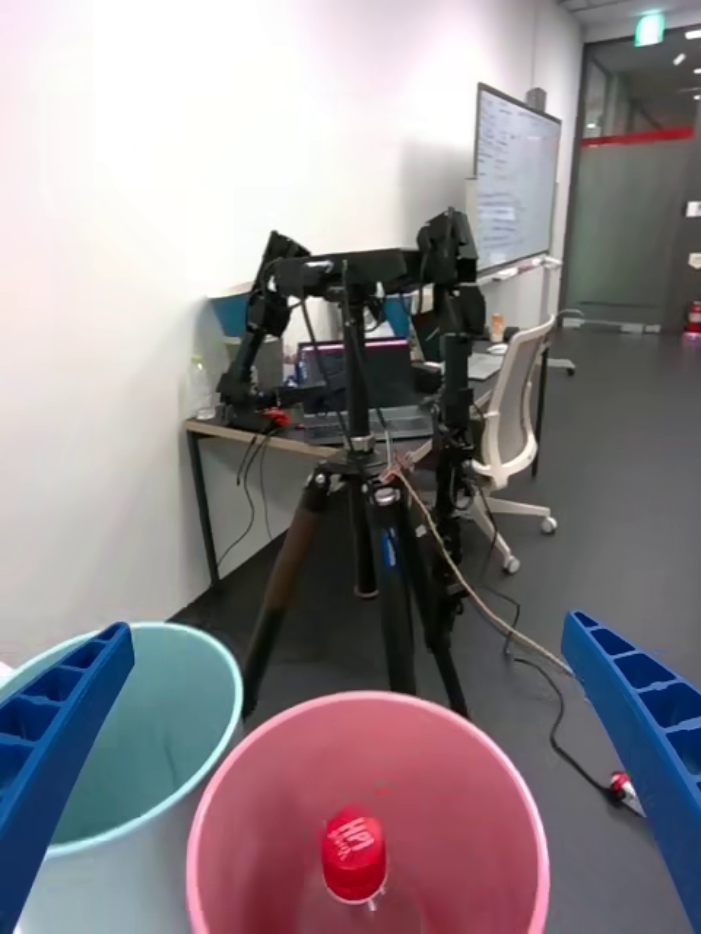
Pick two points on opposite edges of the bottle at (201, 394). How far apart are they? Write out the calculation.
Physical size ≈ 20.0 cm
Opposite edges: (201, 358), (201, 419)
Size in the image = 419 - 358 = 61 px
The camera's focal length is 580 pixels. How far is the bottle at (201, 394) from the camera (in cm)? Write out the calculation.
Distance from the camera = focal length · physical size / size in the image = 580 · 20.0 / 61 = 190.2 cm
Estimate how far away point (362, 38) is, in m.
2.287
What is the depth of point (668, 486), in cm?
277.6
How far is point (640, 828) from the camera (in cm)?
128.3
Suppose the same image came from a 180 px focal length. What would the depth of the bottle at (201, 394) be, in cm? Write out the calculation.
Distance from the camera = focal length · physical size / size in the image = 180 · 20.0 / 61 = 59.0 cm
